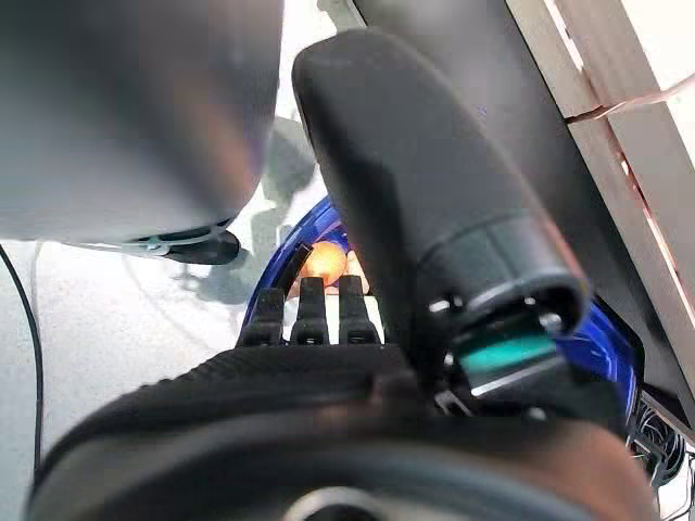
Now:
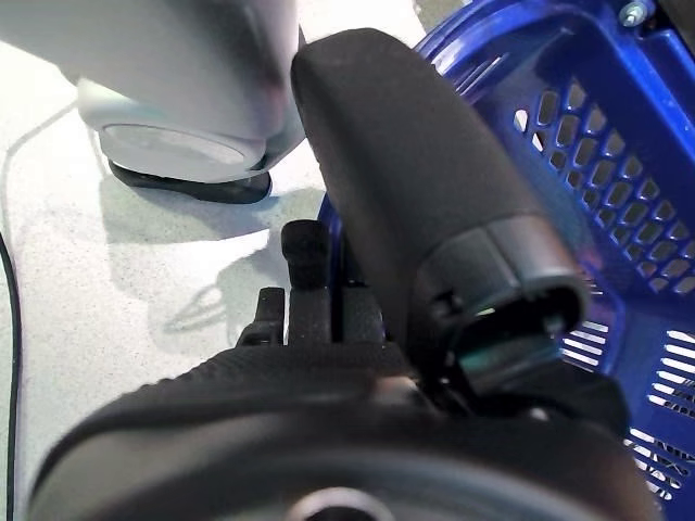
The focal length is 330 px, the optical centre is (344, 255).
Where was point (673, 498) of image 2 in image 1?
hidden
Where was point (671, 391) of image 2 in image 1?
hidden
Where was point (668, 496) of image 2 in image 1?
hidden
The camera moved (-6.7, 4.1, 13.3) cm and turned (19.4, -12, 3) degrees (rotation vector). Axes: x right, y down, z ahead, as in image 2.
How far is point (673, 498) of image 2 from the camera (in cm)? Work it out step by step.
In image 1: hidden, so can't triangulate
Estimated depth ≈ 27.7 cm
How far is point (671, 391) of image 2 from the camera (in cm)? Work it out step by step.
In image 1: hidden, so can't triangulate
Estimated depth ≈ 32.2 cm
